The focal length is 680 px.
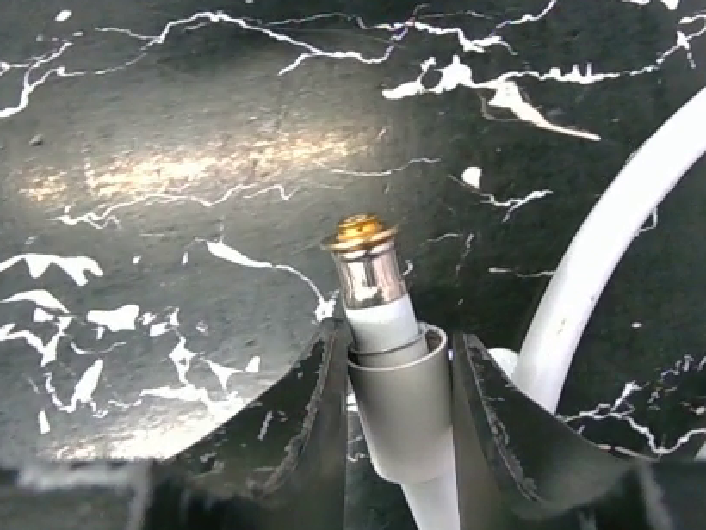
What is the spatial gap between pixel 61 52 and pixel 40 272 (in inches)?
2.63

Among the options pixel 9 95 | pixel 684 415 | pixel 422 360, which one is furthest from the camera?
pixel 9 95

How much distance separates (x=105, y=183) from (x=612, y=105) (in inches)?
5.96

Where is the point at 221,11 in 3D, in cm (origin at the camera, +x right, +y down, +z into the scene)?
(-4.0, -7.7, 20.7)

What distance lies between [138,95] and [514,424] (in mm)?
162

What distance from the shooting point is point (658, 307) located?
18.7 cm

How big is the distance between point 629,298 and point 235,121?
127mm

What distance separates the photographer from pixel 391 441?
0.462 ft

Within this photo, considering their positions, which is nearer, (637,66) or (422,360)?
(422,360)

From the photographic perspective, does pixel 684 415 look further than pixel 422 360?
Yes

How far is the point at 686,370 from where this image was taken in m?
0.185

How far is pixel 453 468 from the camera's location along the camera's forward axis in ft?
0.469

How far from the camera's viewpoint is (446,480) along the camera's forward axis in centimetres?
14.4

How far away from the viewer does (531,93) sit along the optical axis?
196 mm

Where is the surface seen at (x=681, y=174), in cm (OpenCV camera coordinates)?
(9.6, -2.6, 18.8)

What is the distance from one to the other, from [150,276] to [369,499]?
9.0 centimetres

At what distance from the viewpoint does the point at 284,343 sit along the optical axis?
0.643 feet

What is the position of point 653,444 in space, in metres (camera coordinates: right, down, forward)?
(0.085, 0.051, 0.184)

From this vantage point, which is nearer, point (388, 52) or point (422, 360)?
point (422, 360)

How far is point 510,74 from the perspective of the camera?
0.197 metres

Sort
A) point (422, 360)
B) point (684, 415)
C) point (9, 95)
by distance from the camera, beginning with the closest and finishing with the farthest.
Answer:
point (422, 360), point (684, 415), point (9, 95)

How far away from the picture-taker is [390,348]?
13.2 centimetres

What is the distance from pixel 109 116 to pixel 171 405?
87mm
